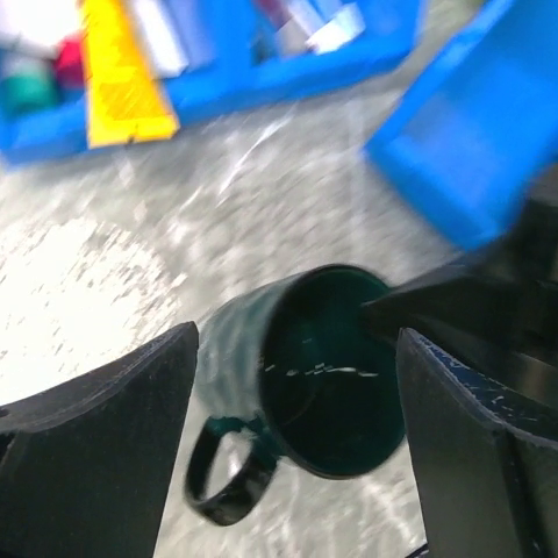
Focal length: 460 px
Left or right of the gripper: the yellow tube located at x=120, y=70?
left
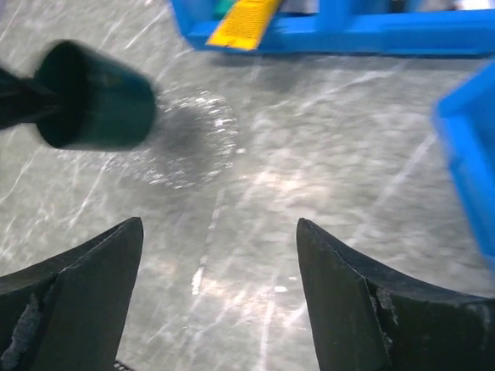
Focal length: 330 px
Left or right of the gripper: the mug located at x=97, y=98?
left
